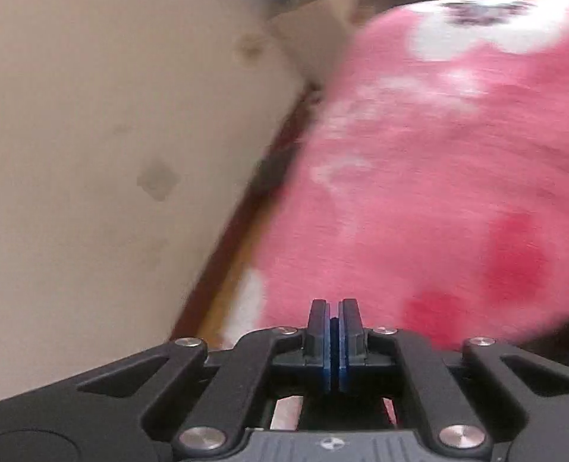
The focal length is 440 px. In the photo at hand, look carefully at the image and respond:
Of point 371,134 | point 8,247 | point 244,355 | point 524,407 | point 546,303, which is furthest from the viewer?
point 8,247

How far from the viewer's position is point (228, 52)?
1240 millimetres

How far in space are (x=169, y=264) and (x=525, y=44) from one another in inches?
39.27

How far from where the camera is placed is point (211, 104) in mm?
1220

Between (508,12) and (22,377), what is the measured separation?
1.145 meters

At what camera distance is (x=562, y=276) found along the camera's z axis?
25.3 centimetres

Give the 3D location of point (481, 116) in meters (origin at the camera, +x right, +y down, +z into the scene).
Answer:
(0.173, -0.100, 0.358)

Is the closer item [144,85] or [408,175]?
[408,175]

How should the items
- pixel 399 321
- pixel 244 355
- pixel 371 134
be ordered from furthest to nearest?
pixel 371 134, pixel 399 321, pixel 244 355

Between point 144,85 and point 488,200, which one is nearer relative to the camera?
point 488,200

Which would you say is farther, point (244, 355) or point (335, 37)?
point (335, 37)

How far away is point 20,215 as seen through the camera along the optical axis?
0.871 m

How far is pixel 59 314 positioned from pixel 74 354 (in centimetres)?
10.6

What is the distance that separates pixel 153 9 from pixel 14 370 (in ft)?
3.163

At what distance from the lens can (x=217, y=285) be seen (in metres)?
1.263

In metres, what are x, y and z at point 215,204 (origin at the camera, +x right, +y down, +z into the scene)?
(-0.196, -0.074, 1.255)

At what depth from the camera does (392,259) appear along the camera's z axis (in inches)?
13.42

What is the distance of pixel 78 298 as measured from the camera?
981 mm

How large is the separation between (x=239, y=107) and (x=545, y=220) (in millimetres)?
1121

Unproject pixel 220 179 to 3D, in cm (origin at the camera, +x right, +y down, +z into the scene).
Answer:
(-18.3, -14.6, 126.3)

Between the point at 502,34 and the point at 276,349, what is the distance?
44.1 cm

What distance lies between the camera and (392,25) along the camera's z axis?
51.4 centimetres

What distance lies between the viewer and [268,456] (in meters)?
0.058
